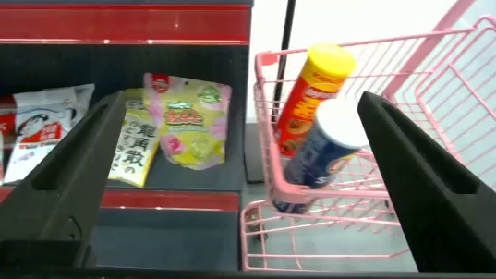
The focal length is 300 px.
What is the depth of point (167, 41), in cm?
33.4
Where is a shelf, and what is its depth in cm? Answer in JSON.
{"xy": [89, 22], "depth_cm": 32.8}
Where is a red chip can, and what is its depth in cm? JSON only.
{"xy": [308, 98], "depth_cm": 46.2}
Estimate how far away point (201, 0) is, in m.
0.32
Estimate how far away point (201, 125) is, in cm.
58.6
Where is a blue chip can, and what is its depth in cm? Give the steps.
Position in the image: (320, 151)
Endpoints: (308, 186), (355, 104)
Span in the image = √((355 − 308)² + (186 − 104)²) = 95 px
Physical span ≈ 12.2 cm
Depth = focal length × physical span / span in the image = 300 × 12.2 / 95 = 38.5 cm
